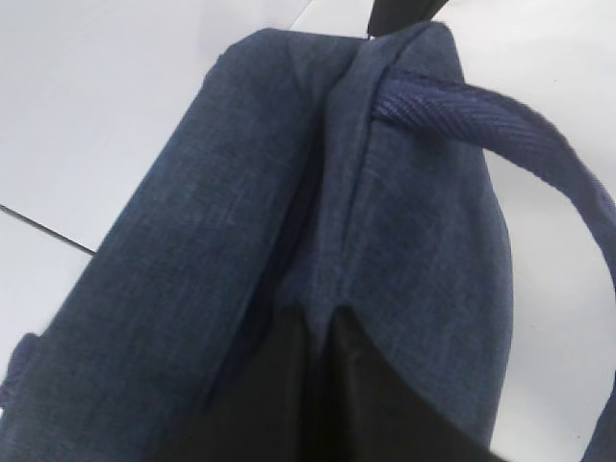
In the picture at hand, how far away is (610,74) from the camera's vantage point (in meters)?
0.329

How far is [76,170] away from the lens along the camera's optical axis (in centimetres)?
37.1

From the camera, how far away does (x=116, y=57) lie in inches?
14.16

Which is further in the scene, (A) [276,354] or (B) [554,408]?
(B) [554,408]

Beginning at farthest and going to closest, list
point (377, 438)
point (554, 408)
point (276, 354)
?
point (554, 408)
point (276, 354)
point (377, 438)

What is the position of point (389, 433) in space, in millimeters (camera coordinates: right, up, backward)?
(11, -31, -67)

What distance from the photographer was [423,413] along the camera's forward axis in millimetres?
73

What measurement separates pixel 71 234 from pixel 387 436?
37.5 centimetres

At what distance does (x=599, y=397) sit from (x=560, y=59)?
23.3 centimetres

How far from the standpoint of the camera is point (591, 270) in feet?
0.920

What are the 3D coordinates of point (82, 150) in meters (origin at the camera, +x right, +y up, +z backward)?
(-0.174, 0.050, -0.369)

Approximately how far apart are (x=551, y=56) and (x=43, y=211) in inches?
15.82

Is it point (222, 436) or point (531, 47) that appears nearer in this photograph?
point (222, 436)

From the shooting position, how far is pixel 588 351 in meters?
0.263

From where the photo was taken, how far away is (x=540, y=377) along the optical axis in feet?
0.871

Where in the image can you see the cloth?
(290, 192)

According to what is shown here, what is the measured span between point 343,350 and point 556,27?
0.366 meters

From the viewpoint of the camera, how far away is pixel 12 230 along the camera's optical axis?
0.375m
